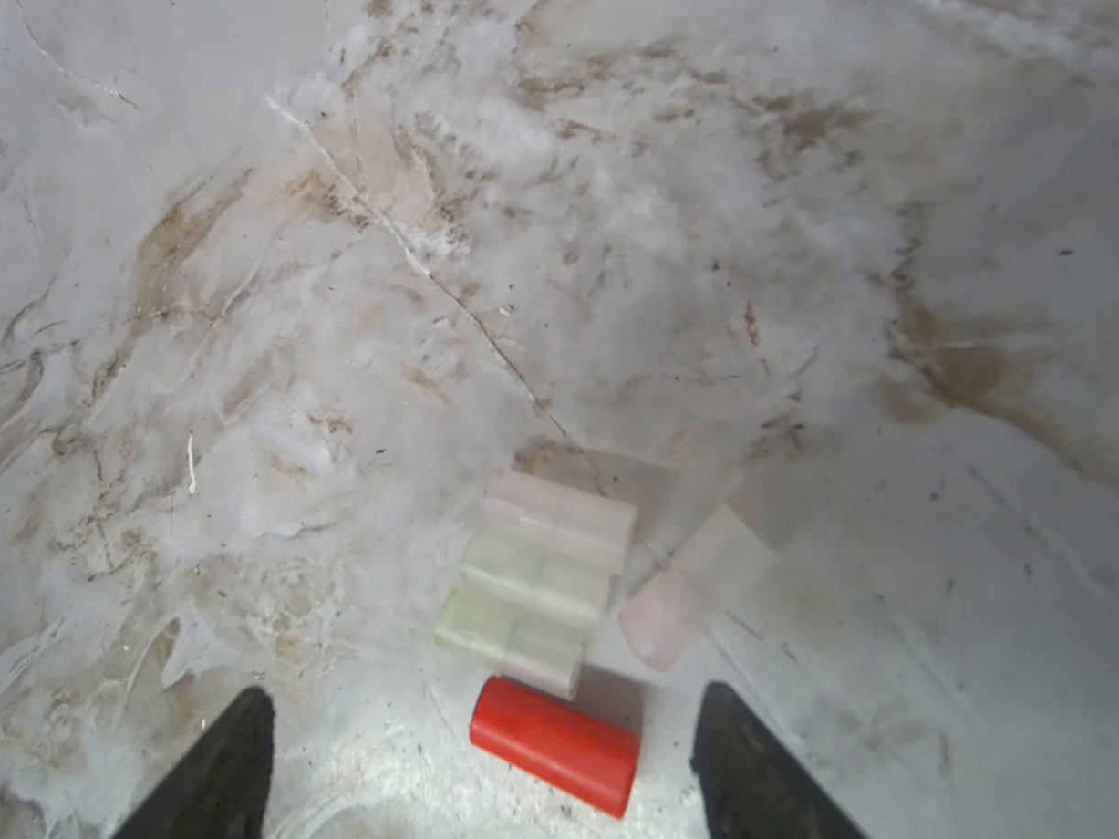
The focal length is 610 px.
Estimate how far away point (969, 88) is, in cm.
13.0
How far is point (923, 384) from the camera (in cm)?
12.9
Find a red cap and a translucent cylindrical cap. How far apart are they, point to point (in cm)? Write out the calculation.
Red cap: pixel (525, 728), depth ≈ 14.4 cm
Translucent cylindrical cap: pixel (531, 648), depth ≈ 14.9 cm
Gap across the image ≈ 1.5 cm
Depth gap = 14.9 - 14.4 = 0.5 cm
Straight-line distance = √(gap across the image² + depth gap²) = √(1.5² + 0.5²) = 1.6 cm
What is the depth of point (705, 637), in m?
0.142
